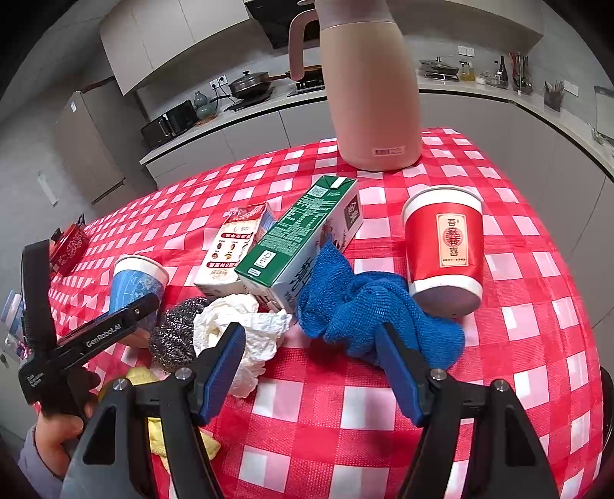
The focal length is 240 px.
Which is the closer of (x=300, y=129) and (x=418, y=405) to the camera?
(x=418, y=405)

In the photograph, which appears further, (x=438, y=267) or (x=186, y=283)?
(x=186, y=283)

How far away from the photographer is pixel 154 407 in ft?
0.193

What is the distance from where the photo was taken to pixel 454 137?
0.325 m

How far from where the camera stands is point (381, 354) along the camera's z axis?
10.3 centimetres

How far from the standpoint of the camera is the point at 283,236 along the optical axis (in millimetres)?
169

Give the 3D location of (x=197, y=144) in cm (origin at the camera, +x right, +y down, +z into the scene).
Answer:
(-83.3, -90.5, 147.5)

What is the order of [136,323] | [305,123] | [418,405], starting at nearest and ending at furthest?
[418,405] < [136,323] < [305,123]

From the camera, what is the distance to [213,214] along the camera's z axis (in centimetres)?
32.8

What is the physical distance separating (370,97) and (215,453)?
1.198ft

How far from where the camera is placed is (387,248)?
0.207 meters

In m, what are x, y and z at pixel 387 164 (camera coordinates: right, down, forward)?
(0.103, -0.128, 0.272)

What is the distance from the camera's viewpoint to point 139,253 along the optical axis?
1.080ft

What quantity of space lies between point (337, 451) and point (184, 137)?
1.980 meters

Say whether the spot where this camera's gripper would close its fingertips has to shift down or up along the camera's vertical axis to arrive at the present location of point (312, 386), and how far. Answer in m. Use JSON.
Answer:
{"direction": "down", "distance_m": 0.048}

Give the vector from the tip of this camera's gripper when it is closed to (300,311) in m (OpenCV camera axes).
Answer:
(-0.006, -0.007, 0.019)

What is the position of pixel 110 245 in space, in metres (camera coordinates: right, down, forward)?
(-0.467, -0.044, 0.413)

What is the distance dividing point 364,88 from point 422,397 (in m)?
0.284

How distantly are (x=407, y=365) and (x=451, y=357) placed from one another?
6.3 cm

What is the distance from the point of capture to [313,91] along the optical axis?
1199mm

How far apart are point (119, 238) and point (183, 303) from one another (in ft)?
1.350

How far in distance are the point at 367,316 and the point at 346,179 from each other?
0.437 feet

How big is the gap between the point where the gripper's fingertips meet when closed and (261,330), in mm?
28

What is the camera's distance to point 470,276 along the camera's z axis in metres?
0.115

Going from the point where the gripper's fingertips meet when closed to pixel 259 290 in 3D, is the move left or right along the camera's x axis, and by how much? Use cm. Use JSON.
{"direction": "left", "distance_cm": 3.3}

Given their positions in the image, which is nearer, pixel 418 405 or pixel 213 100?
pixel 418 405

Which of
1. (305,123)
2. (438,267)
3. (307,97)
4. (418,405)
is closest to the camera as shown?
(418,405)
